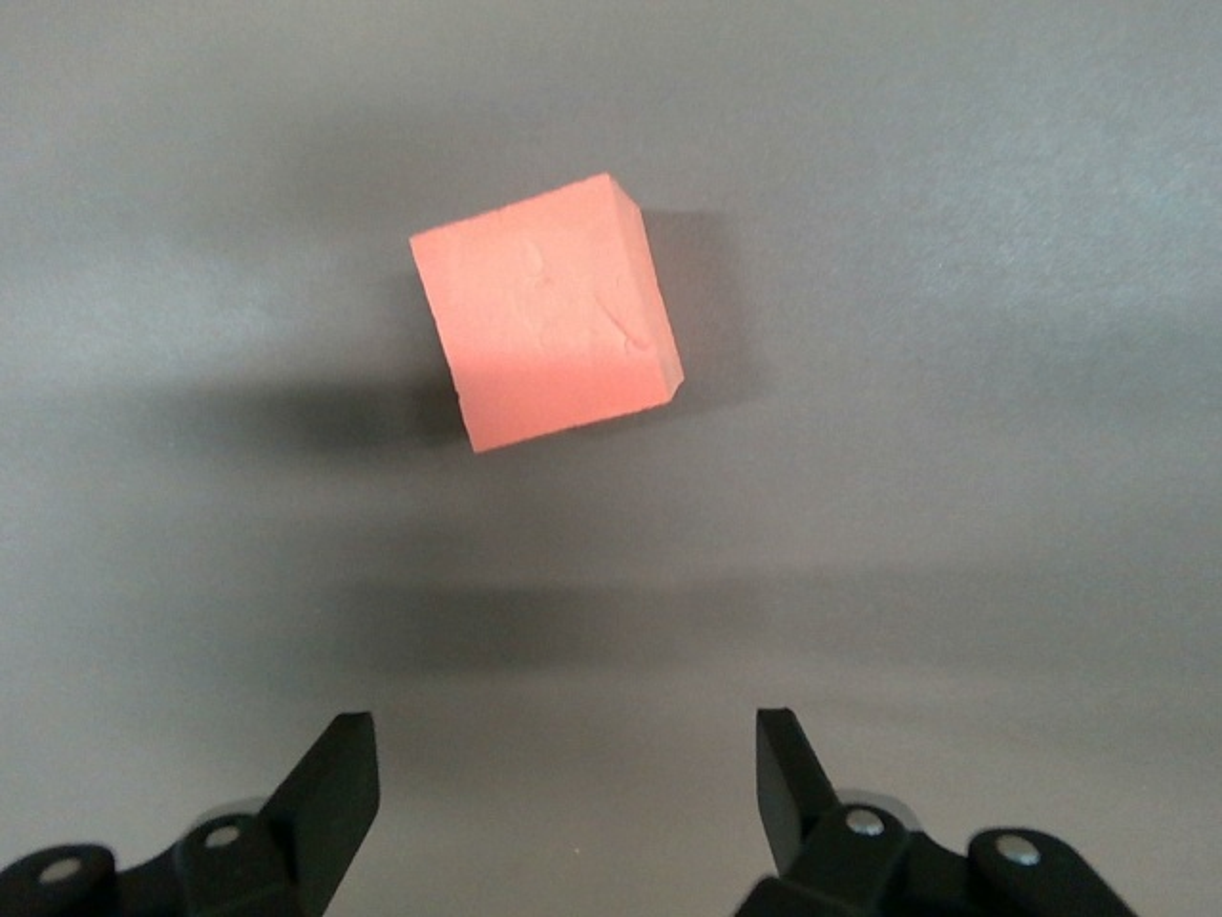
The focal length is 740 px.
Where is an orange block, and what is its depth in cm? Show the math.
Pixel: (541, 285)
Edge pixels: (518, 204), (585, 423)
Size in the image = sqrt((585 - 518)^2 + (423 - 204)^2) = 229 px
Physical size: about 6.0 cm
Distance from the camera = focal length * physical size / size in the image = 740 * 6.0 / 229 = 19.4 cm
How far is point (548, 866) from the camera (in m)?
0.30
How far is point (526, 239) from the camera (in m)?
0.19
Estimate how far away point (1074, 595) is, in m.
0.25
